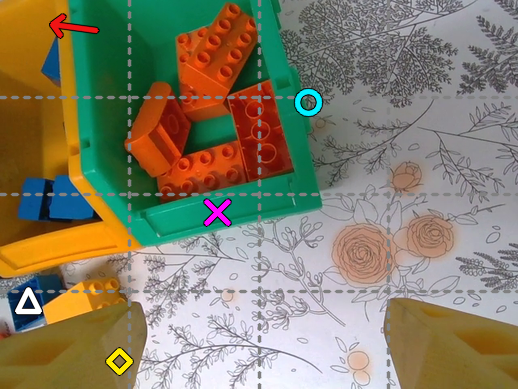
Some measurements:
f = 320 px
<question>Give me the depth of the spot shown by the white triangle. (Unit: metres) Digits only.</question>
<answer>0.243</answer>
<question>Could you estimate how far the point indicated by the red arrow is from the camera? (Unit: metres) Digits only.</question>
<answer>0.224</answer>
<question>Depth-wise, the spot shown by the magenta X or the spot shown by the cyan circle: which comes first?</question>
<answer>spot shown by the magenta X</answer>
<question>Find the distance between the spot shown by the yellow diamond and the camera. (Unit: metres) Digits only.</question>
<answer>0.078</answer>
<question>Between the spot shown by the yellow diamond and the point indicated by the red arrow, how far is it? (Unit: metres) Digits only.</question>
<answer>0.247</answer>
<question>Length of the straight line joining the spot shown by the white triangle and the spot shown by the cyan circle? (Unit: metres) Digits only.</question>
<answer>0.261</answer>
